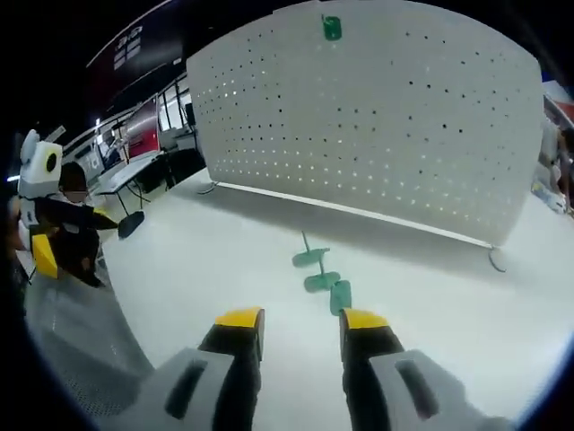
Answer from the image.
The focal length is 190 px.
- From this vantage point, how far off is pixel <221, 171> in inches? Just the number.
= 17.7
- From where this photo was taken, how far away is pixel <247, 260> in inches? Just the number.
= 10.5
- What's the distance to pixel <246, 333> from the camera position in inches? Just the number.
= 2.8
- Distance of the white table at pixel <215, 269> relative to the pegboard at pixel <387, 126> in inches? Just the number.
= 12.7
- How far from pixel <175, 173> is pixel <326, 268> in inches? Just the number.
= 118.6
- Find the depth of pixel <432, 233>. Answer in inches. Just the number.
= 10.7
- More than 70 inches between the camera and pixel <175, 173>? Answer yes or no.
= Yes
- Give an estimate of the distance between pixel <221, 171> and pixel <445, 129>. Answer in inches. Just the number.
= 18.9
